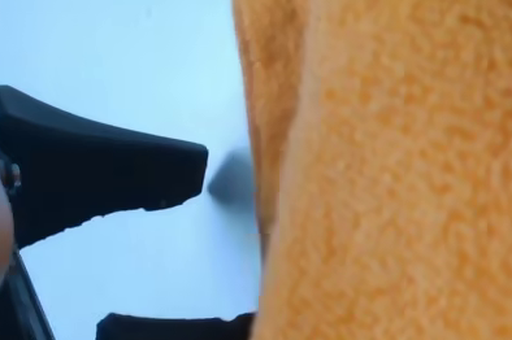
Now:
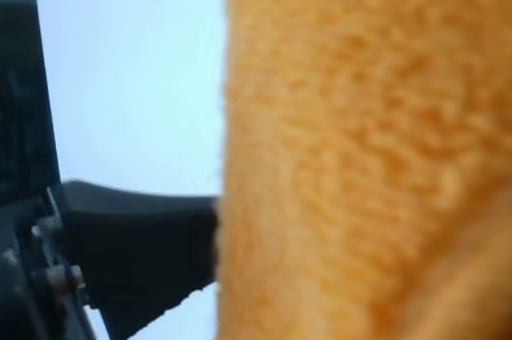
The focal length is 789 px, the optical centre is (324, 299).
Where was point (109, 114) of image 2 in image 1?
[3, 30]
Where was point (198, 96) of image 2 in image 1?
[120, 35]
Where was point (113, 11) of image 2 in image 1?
out of view
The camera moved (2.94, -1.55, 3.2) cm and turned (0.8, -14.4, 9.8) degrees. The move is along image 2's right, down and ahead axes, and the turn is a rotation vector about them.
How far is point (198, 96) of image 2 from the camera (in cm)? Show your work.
Same point in image 1: (120, 35)
Lens distortion: small
Corrected for the turn = (120, 35) rotated by (-0.8, 14.4, -9.8) degrees = (283, 77)
Disparity in x = 283 - 198 = 85 px
Pixels from centre = 283 - 324 = -41 px
Depth = (focal length * move right - pixels from centre * move ahead) / disparity = (789 * 2.94 - (-41) * 3.2) / 85 = (2319.66 - (-131.2)) / 85 = 2450.86 / 85 = 28.8 cm
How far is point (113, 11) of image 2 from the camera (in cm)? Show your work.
Same point in image 1: out of view, so can't triangulate
Estimated depth ~ 33.4 cm
